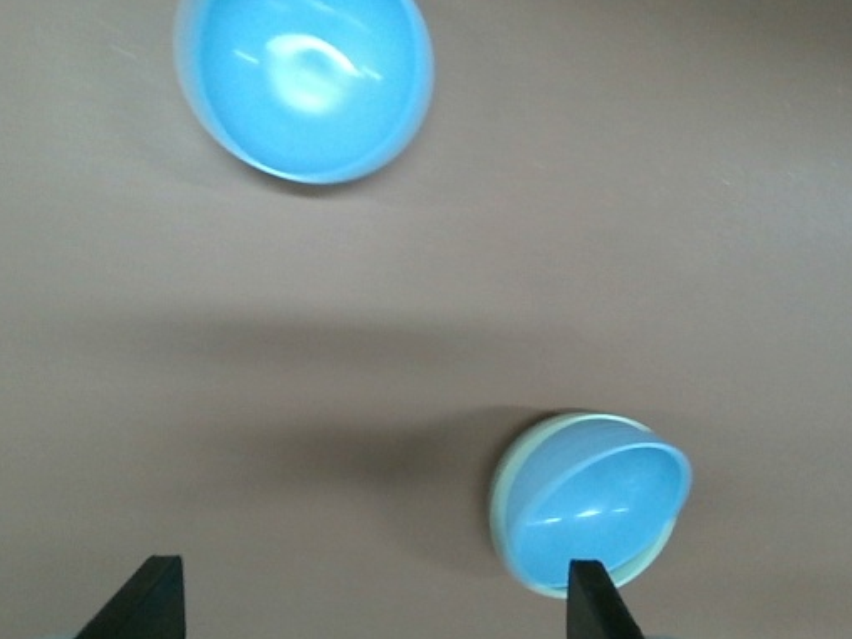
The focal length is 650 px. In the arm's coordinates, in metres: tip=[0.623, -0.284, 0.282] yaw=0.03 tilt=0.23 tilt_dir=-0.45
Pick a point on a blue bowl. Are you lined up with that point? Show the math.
Blue bowl: pixel (304, 52)
Going straight down, the gripper lands at: (318, 341)
Error right in the picture ~ -0.001 m
Error up in the picture ~ 0.184 m
Picture right, in the arm's axes = (cos(yaw), sin(yaw)) = (cos(0.03), sin(0.03)) = (1.000, 0.030)
Picture up, in the arm's axes = (-sin(yaw), cos(yaw)) = (-0.030, 1.000)
Move = error right * picture right + error up * picture up = -0.001 * (1.000, 0.030) + 0.184 * (-0.030, 1.000) = (-0.007, 0.184) m
New position = tip + move = (0.623, -0.284) + (-0.007, 0.184) = (0.616, -0.100) m
Distance to move = sqrt((-0.007)**2 + 0.184**2) = 0.184 m
Lined up (within 0.02 m)? 0.184 >= 0.02, so no
